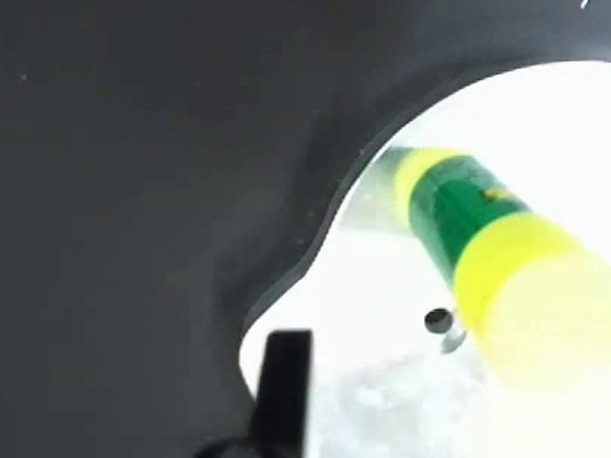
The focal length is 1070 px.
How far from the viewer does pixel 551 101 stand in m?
0.303

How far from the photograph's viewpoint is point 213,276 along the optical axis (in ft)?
1.065

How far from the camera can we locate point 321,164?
317 millimetres

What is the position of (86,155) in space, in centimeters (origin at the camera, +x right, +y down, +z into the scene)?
(-6.3, -2.1, 31.3)

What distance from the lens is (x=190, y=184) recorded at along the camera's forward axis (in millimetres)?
317

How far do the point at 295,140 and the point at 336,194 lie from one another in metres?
0.020

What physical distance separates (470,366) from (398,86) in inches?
3.45

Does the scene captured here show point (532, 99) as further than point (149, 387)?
No

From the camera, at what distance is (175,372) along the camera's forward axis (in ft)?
1.089

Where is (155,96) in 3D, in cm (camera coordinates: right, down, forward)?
(-4.3, -3.8, 31.0)

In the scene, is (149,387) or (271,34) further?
(149,387)

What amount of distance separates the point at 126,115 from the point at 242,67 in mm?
36

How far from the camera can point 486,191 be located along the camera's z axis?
26.6 centimetres

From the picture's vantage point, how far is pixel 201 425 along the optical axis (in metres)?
0.337

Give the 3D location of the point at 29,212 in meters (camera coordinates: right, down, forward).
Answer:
(-0.080, -0.005, 0.317)

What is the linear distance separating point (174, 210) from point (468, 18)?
0.336 feet

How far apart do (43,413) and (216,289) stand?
0.067 metres

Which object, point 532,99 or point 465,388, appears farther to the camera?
point 465,388

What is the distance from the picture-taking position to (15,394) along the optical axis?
33.2 cm

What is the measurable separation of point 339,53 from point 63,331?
0.386 ft

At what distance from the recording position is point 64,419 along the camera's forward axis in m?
0.335
